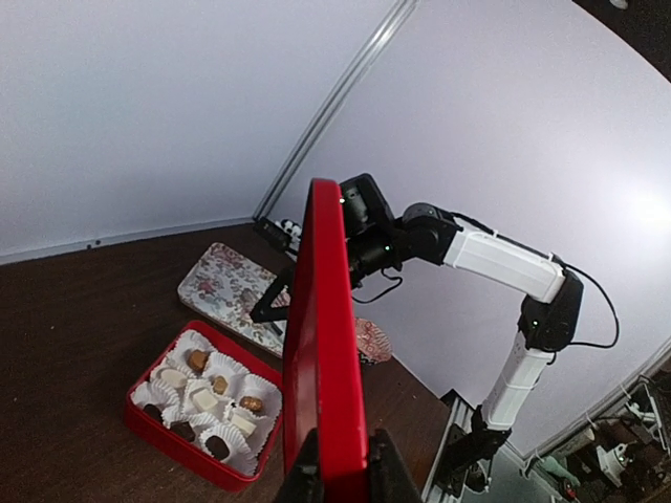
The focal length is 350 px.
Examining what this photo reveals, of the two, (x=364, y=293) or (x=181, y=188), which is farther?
(x=364, y=293)

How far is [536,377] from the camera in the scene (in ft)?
1.626

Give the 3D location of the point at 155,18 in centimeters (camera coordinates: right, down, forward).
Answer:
(-25.9, -33.4, 35.7)

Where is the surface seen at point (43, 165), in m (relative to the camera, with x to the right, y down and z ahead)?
(-0.432, -0.140, 0.366)

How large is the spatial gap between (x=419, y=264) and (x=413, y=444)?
1.362 ft

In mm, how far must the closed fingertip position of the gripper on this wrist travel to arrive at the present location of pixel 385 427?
592

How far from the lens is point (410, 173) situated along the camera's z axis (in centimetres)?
80.4

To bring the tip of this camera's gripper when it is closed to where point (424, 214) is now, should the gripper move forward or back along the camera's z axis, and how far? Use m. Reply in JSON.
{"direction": "forward", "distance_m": 0.336}

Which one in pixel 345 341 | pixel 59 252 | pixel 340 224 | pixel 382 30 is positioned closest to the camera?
pixel 345 341

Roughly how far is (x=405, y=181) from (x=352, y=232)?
424 millimetres

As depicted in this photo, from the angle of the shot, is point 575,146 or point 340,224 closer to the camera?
point 340,224

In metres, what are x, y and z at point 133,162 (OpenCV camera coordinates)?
(-0.360, -0.170, 0.514)

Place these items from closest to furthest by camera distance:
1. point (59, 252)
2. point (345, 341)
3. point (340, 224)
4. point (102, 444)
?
point (345, 341) → point (340, 224) → point (102, 444) → point (59, 252)

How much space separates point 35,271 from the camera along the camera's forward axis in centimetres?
39.8

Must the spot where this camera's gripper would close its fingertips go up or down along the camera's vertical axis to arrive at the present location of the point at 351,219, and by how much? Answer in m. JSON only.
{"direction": "up", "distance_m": 0.106}

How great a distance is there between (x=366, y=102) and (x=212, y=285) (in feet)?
1.855

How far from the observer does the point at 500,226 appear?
29.04 inches

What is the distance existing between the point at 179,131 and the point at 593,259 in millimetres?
882

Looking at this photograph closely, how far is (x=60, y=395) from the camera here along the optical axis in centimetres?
31.2

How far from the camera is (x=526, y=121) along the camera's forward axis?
2.187 feet

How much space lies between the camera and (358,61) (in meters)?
0.783

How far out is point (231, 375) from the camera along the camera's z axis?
0.501 metres

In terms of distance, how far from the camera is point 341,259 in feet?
0.399

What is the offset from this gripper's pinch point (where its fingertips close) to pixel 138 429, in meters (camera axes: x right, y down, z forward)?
(-0.245, 0.145, 0.246)

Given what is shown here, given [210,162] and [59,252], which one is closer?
[59,252]

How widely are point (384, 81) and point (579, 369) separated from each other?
33.40 inches

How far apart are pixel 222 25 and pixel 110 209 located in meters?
0.368
